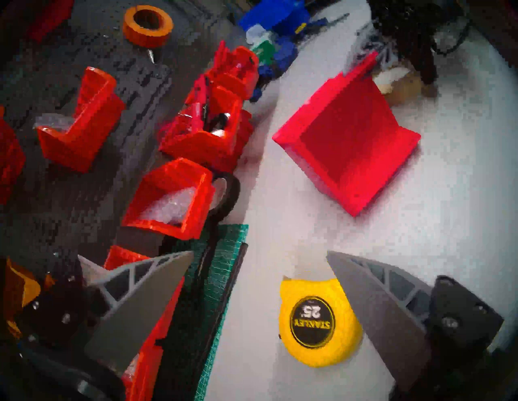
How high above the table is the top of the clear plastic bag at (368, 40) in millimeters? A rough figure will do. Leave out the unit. 126
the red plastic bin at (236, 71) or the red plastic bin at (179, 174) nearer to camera red plastic bin at (179, 174)
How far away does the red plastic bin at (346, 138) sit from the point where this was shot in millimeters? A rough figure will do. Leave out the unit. 207
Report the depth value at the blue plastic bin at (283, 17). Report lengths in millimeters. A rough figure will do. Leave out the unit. 534
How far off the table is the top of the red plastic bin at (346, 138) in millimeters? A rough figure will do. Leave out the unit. 125
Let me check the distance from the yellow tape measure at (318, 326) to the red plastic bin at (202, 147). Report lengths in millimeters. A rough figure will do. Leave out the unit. 299
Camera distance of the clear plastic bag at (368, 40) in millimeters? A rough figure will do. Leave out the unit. 161
